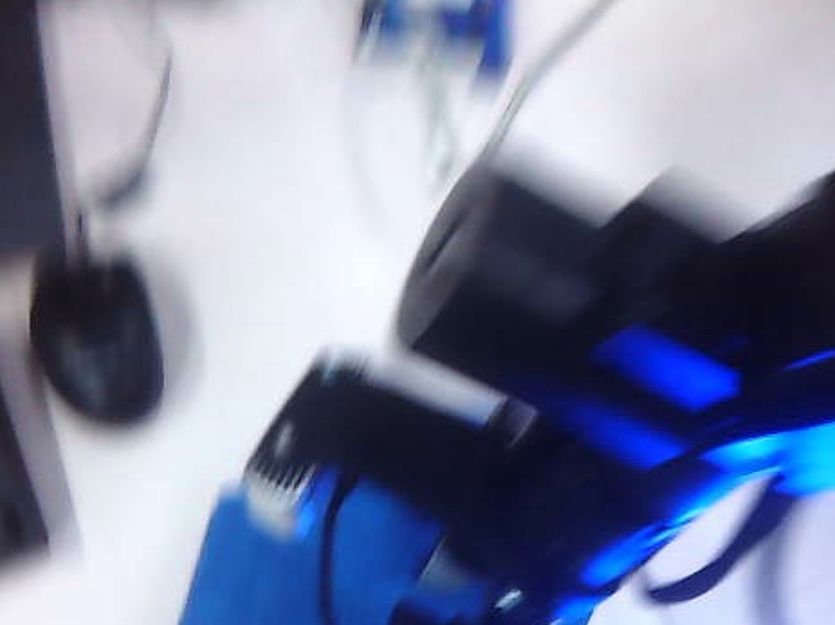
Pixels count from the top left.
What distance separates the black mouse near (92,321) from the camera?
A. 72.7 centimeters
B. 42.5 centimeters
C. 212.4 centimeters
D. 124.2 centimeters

B

